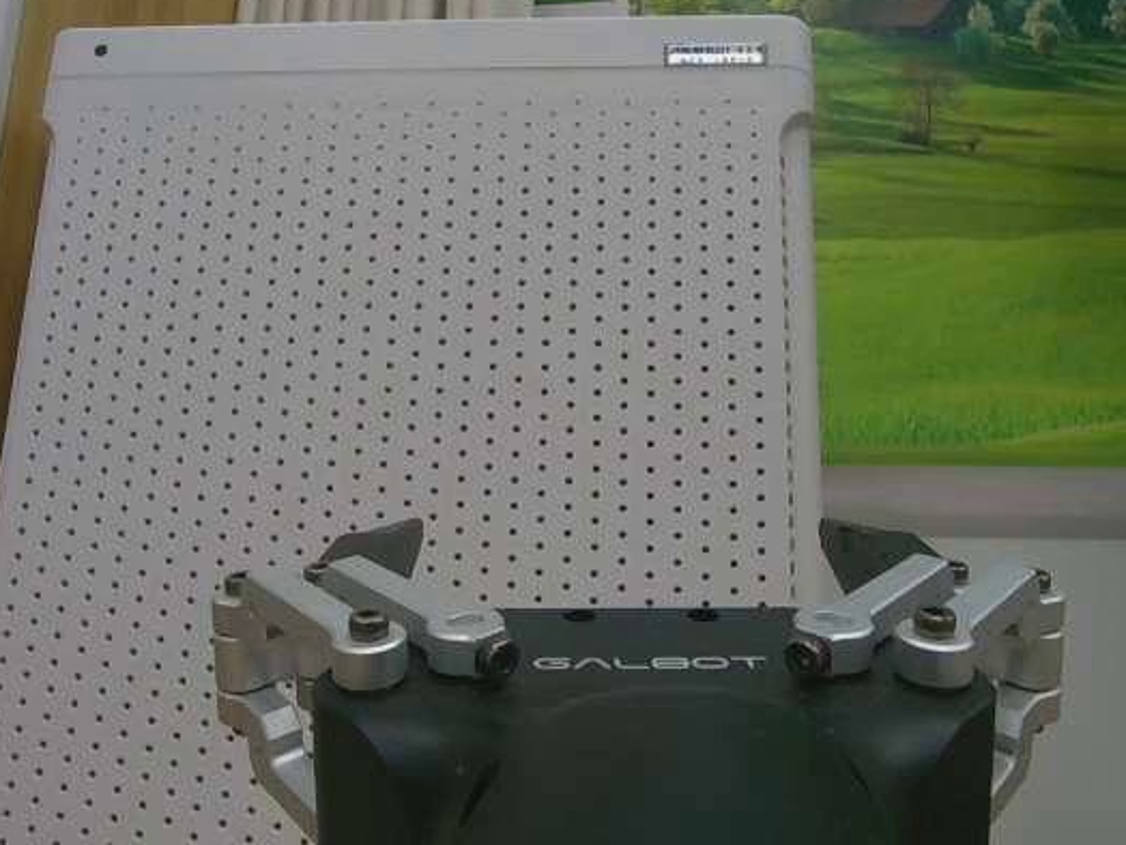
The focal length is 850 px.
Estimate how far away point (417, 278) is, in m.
0.565
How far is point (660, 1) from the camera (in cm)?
116.0
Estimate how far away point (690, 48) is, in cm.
58.6
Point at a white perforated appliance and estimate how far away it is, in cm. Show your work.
Pixel: (473, 276)
Opposite edges: (7, 438), (814, 424)
Apparent size = √((814 - 7)² + (438 - 424)²) = 807 px
Actual size ≈ 53.9 cm
Distance from the camera = focal length · actual size / apparent size = 850 · 53.9 / 807 = 56.8 cm
